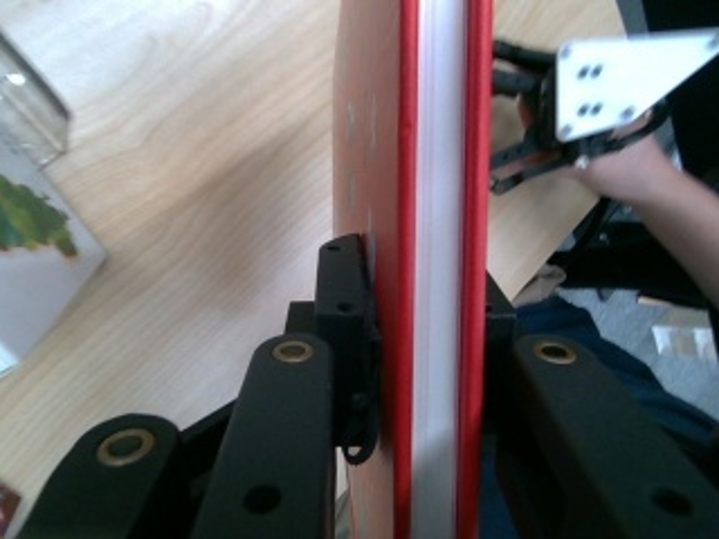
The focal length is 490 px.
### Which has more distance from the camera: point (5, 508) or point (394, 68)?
Point (5, 508).

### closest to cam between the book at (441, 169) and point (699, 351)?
The book at (441, 169).

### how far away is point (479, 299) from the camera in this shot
71 millimeters.

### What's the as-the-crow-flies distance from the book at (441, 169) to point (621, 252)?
564 millimeters.

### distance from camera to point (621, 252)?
557 millimeters.

